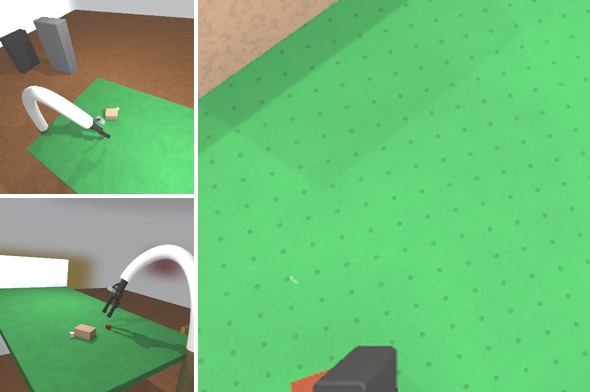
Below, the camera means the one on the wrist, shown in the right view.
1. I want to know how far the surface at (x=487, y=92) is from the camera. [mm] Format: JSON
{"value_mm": 249}
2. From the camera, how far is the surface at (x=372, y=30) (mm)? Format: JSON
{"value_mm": 267}
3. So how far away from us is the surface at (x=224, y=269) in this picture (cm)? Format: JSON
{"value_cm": 24.1}
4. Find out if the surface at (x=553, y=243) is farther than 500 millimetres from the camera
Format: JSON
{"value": false}
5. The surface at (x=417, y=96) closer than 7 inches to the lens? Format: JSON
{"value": false}
